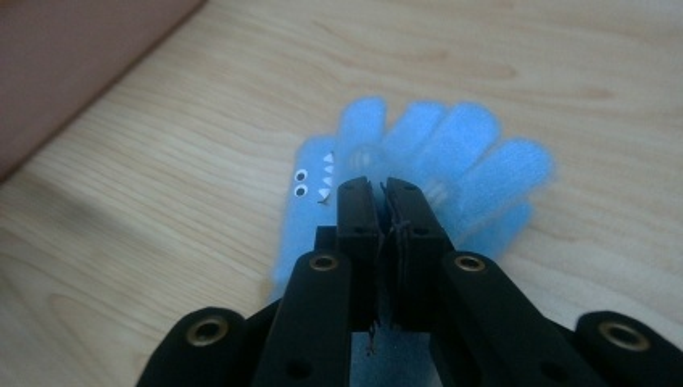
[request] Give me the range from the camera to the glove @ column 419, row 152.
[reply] 14.9 cm
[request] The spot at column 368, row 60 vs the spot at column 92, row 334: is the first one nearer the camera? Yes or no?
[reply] no
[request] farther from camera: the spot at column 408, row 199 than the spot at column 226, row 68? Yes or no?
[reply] no
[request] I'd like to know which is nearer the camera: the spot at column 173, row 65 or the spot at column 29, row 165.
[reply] the spot at column 29, row 165
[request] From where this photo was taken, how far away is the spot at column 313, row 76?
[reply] 22.2 cm
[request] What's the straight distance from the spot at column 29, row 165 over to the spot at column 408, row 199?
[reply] 23.9 cm
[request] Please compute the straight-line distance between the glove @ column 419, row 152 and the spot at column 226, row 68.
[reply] 15.5 cm
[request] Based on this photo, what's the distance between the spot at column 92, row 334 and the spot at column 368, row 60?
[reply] 20.7 cm
